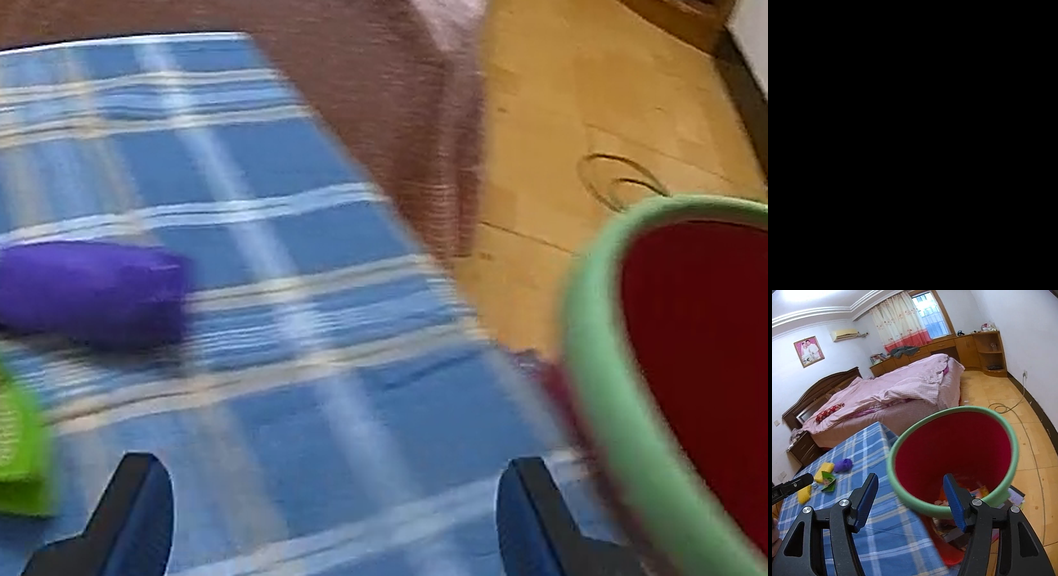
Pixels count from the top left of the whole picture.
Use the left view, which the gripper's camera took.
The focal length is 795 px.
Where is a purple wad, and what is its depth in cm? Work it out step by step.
Position in the image: (84, 294)
Endpoints: (78, 346), (87, 239)
Size in pixels = √((87 − 78)² + (346 − 239)²) = 107 px
Real size ≈ 3.6 cm
Distance = focal length × real size ÷ size in pixels = 795 × 3.6 ÷ 107 = 26.7 cm
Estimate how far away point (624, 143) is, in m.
1.68
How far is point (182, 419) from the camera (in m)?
0.25
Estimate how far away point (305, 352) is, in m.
0.28
